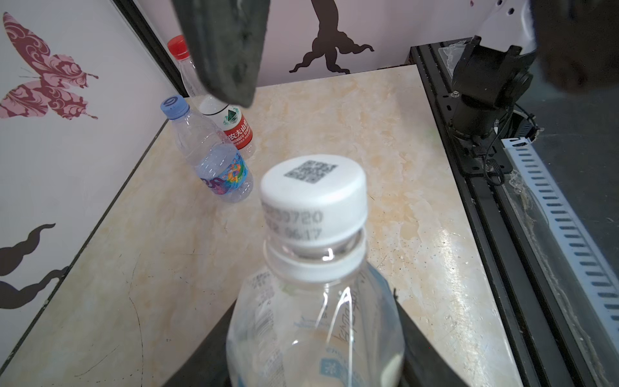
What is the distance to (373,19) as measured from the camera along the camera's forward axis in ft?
1.854

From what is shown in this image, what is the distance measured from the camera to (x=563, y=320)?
0.242 m

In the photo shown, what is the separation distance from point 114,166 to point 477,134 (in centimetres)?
79.2

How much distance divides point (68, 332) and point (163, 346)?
0.182m

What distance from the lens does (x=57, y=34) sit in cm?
44.6

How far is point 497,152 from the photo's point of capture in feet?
1.186

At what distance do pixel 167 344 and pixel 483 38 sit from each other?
586mm

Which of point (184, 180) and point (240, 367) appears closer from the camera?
point (240, 367)

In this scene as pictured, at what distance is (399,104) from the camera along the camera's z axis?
487mm

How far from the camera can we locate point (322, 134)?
0.479 m

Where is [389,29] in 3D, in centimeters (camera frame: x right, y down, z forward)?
(20.7, -39.1, 57.9)

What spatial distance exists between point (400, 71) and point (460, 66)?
253 mm

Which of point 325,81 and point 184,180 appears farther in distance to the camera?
point 325,81

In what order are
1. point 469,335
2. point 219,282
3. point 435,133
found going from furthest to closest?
point 435,133 → point 219,282 → point 469,335

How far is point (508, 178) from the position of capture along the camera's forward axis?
0.341m

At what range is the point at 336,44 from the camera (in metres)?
0.614

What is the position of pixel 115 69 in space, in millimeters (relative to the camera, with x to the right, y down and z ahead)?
(-500, -275, 549)

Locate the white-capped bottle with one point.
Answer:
[314, 331]
